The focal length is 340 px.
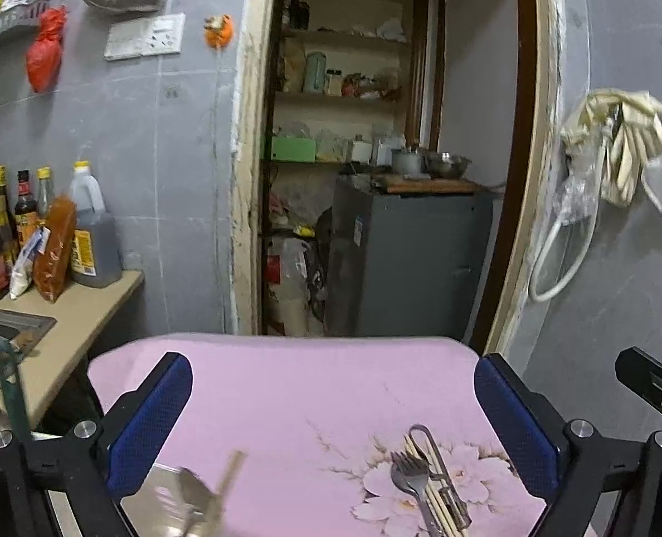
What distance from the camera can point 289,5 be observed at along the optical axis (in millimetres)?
1540

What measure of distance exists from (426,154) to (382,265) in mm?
516

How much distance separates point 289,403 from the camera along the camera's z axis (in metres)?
0.391

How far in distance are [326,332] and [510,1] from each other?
1793 millimetres

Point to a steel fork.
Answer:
(412, 475)

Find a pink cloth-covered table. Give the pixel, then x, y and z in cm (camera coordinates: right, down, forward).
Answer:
(293, 399), at (-4.5, 16.0, 39.8)

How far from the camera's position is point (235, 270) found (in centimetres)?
73.7

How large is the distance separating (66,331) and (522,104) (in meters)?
1.156

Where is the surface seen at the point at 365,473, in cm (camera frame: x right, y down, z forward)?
(3.5, 21.3, 31.0)

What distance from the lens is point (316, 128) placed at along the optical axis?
1919mm

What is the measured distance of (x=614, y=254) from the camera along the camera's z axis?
61.5 centimetres

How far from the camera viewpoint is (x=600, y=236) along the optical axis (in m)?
0.657

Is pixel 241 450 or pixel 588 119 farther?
pixel 588 119

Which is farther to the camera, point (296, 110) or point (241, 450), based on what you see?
point (296, 110)

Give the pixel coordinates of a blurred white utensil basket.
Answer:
(194, 534)

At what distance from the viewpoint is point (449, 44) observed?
1.458 m

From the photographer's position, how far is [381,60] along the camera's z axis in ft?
5.923

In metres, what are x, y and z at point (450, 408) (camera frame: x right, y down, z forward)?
(0.154, 0.182, 0.399)

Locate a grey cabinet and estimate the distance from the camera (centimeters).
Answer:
(404, 262), 117.9 centimeters

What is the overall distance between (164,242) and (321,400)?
494mm

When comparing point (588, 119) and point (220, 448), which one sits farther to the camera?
point (588, 119)
